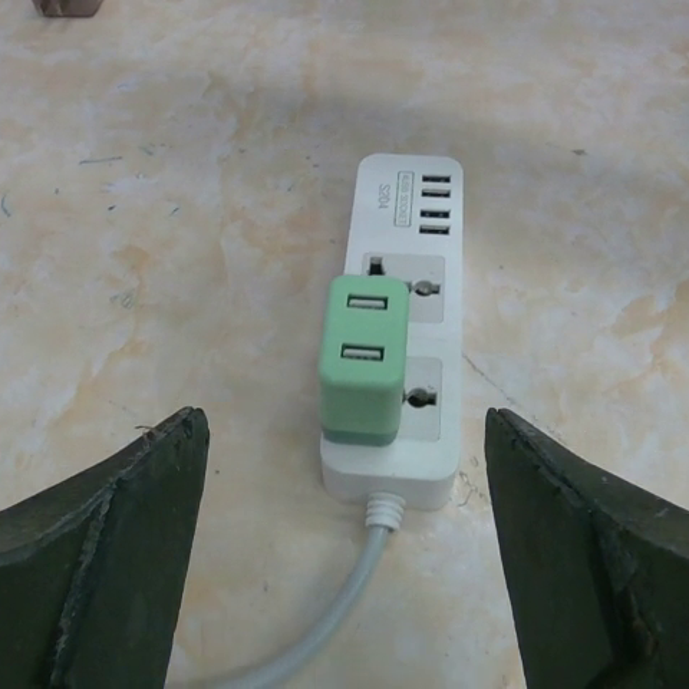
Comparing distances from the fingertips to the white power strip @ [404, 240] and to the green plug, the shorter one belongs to the green plug.
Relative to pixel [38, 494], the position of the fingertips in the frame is higher.
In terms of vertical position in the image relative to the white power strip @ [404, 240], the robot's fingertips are further down.
